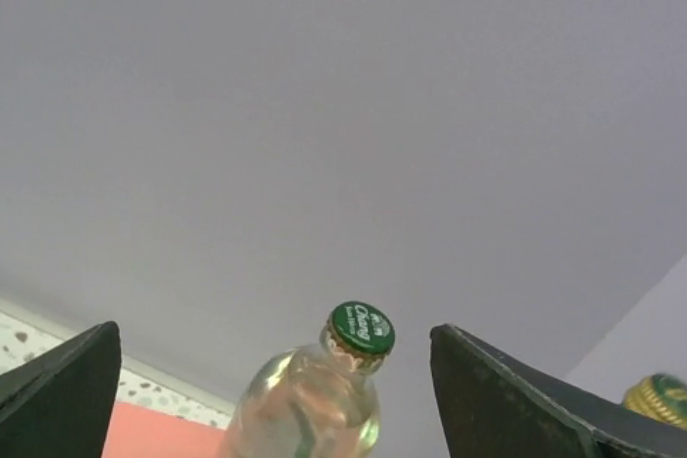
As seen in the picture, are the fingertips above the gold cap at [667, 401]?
yes
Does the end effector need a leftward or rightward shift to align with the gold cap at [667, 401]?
right
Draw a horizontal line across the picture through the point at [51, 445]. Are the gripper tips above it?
yes
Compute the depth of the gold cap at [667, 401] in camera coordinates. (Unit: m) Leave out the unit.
0.22
